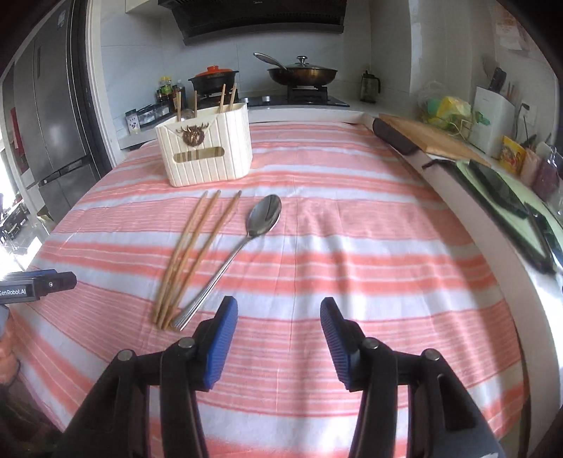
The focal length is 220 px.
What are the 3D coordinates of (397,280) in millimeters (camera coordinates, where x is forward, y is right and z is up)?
(201, 126, -39)

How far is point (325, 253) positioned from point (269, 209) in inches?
3.58

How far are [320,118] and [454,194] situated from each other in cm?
56.7

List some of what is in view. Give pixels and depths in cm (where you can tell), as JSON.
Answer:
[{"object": "cutting board", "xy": [428, 139], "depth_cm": 34.6}, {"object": "orange-lidded pot", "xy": [213, 76], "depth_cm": 73.0}, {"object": "wok", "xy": [303, 72], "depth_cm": 68.3}, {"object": "grey fridge", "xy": [53, 123]}, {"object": "cream ribbed utensil holder", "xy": [206, 150], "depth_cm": 33.0}, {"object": "metal spoon", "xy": [243, 243], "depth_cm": 25.3}]

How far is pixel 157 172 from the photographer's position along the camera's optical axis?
0.435 m

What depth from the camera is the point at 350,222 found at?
0.891 ft

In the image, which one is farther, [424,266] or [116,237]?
[116,237]

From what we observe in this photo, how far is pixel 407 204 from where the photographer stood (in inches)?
11.74

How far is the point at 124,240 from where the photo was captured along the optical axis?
0.273 meters

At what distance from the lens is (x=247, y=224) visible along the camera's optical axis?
0.269 meters

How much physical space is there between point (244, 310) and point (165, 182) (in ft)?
1.136

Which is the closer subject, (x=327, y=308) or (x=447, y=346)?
(x=327, y=308)

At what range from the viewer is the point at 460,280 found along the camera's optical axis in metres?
0.187

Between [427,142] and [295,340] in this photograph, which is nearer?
[295,340]

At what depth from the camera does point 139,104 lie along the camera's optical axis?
2.552 feet

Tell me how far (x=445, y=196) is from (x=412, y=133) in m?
0.193

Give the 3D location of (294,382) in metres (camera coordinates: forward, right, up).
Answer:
(0.139, 0.012, -0.105)

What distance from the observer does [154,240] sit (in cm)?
26.6
